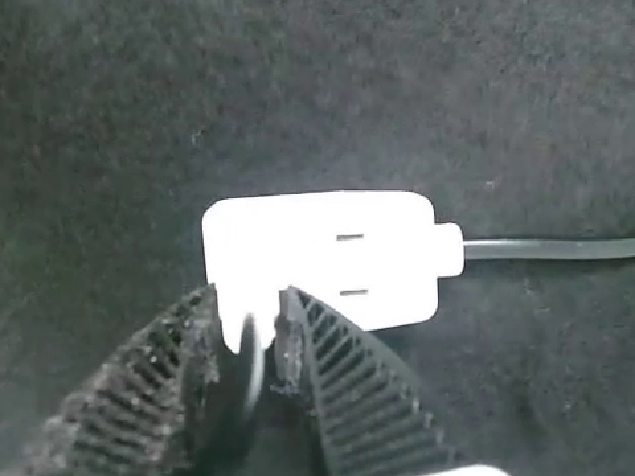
Seen from the camera, of the spot at (90, 140) and the spot at (332, 382) the further one is the spot at (90, 140).
From where the picture was taken, the black desk located at (37, 78) is about 13.0 cm away.
Relative to the camera, the spot at (218, 245) sits at a depth of 13.1 cm.
In this image, the depth of the outlet socket located at (323, 258) is roughly 13.3 cm.
